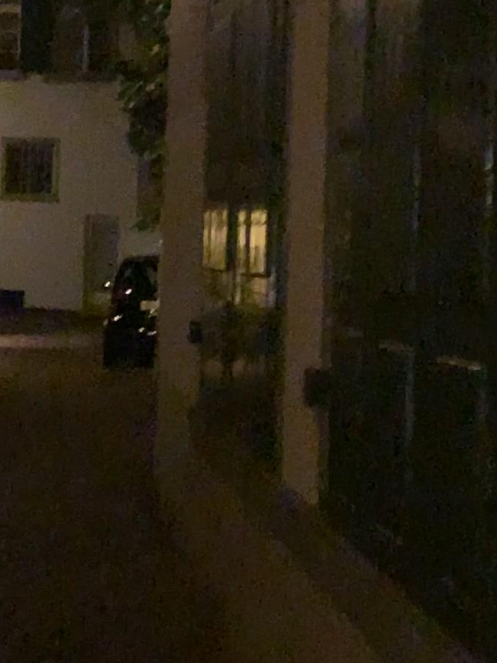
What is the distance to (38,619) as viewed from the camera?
15.7 feet

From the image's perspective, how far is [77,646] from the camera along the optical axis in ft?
14.7

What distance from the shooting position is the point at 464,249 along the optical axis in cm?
208

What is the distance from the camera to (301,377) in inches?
126

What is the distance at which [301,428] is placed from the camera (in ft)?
10.4

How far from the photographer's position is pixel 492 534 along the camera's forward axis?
6.36 ft

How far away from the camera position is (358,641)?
2.60 m
